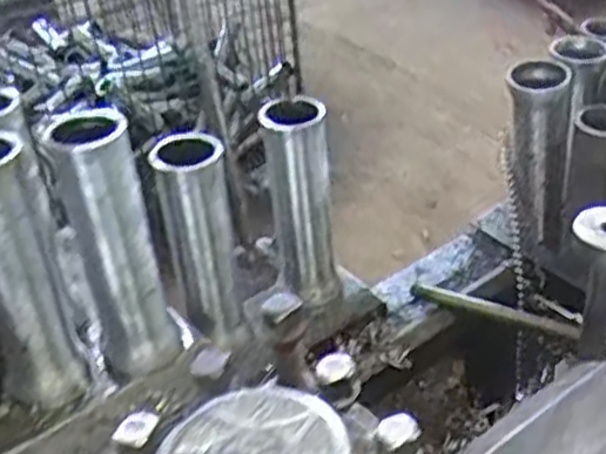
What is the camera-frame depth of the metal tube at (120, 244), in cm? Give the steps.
Edge pixels: (79, 110), (144, 375)
True size across the view: about 19.2 cm
Size in the image = sqrt((144 - 79)^2 + (375 - 110)^2) = 273 px
Focal length: about 880 px
Distance = focal length * true size / size in the image = 880 * 19.2 / 273 = 61.9 cm
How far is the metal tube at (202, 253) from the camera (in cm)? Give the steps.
Edge pixels: (193, 132), (217, 344)
True size across the view: about 17.0 cm
Size in the image = sqrt((217 - 193)^2 + (344 - 132)^2) = 213 px
Distance = focal length * true size / size in the image = 880 * 17.0 / 213 = 70.2 cm
